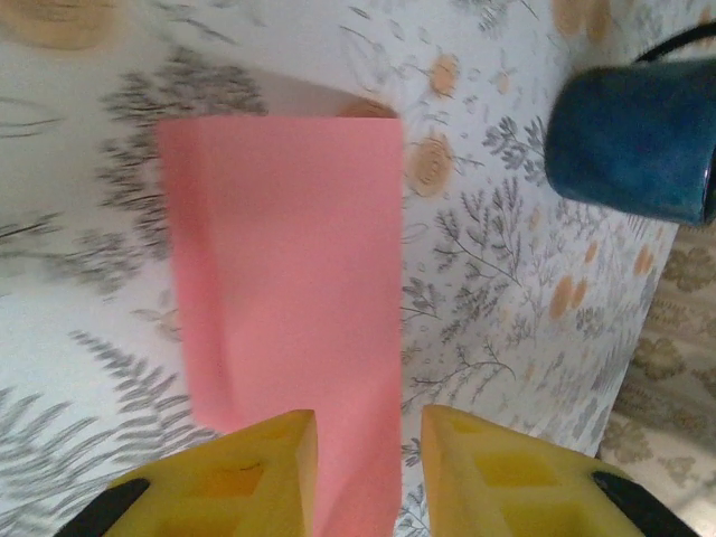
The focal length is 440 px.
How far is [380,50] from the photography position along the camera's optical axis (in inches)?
6.34

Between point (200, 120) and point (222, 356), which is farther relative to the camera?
point (222, 356)

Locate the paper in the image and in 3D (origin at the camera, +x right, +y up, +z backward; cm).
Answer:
(292, 291), at (-2.4, -0.8, -15.1)

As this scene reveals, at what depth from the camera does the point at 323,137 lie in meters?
0.145

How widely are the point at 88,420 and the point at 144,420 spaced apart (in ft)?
0.054

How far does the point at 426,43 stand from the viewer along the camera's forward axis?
6.93 inches

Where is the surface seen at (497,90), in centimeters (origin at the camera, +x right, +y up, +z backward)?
(6.8, 9.0, -21.8)

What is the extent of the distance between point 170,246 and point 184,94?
0.142 feet

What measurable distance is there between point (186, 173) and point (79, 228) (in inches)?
1.19

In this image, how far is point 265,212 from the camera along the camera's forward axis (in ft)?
0.444

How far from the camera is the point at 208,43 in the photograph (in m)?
0.120

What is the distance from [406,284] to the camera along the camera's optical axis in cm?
21.2

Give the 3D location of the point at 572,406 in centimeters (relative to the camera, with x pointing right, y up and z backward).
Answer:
(23.4, -15.3, -48.2)

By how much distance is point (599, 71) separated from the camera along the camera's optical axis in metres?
0.260

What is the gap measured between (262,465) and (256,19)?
0.121m

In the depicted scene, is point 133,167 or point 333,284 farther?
point 333,284

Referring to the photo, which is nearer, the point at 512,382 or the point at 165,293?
the point at 165,293

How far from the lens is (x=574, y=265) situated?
14.21 inches
